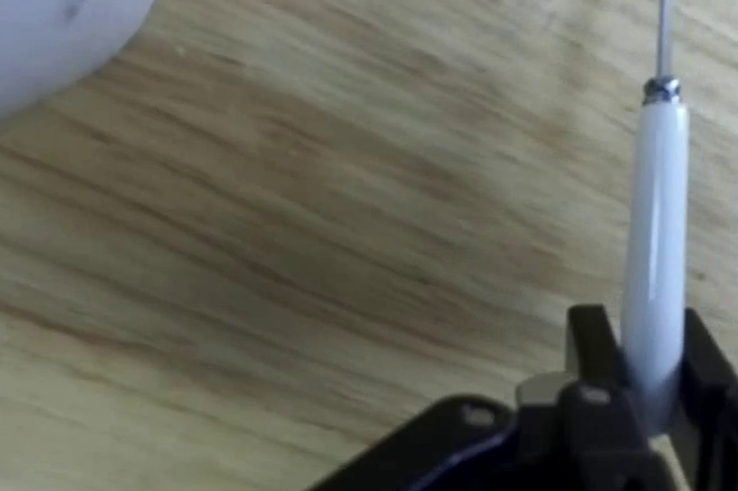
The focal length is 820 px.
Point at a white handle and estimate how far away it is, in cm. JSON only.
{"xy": [652, 312], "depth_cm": 15.3}
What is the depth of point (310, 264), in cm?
17.9
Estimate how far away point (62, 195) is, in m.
0.164
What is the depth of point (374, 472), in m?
0.107
